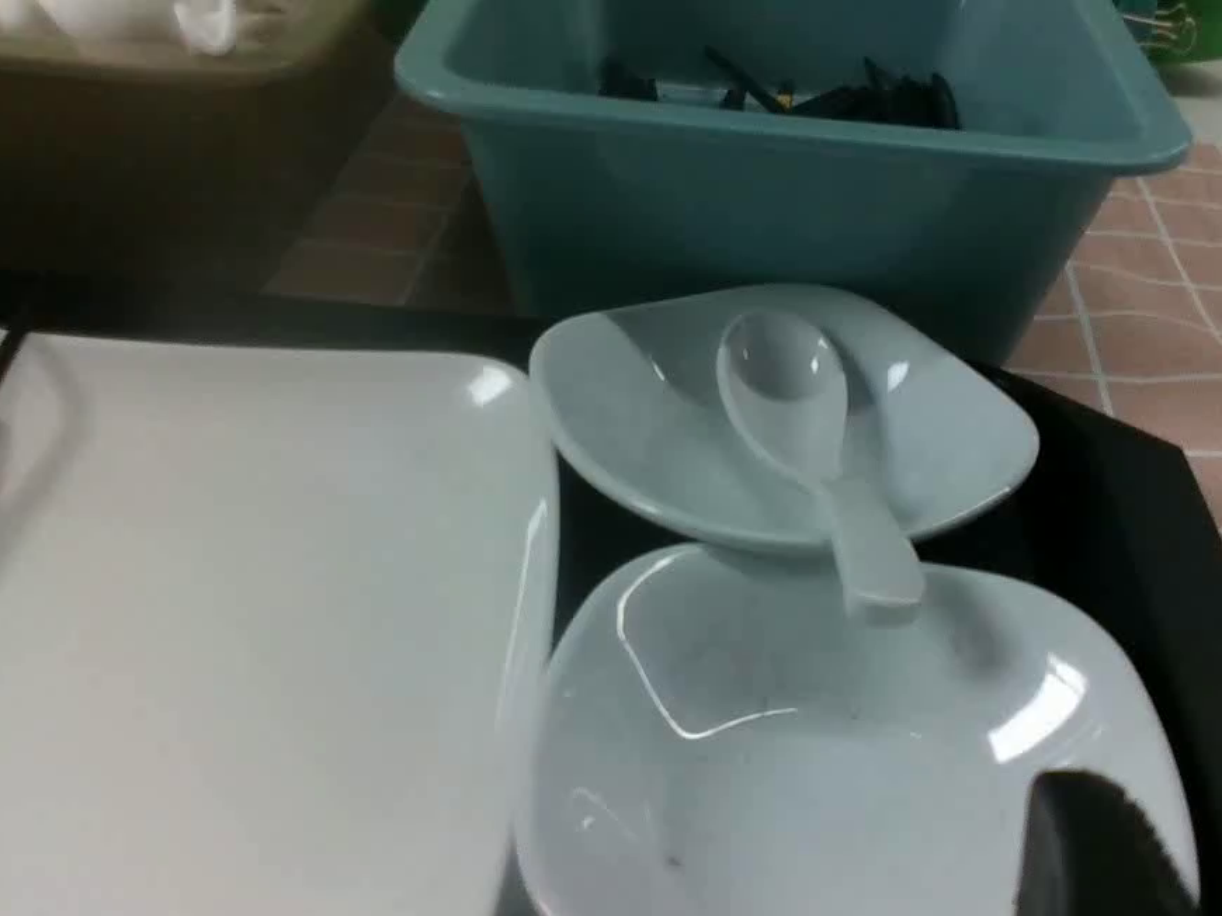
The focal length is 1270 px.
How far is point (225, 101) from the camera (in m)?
0.36
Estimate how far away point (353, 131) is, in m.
0.48
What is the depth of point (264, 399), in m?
0.36
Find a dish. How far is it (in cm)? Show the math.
Location: (792, 753)
Edges: (530, 778), (1179, 778)
Apparent size = 1179 - 530 = 649 px
Actual size ≈ 13.4 cm
Depth = focal length × actual size / apparent size = 1270 × 13.4 / 649 = 26.2 cm
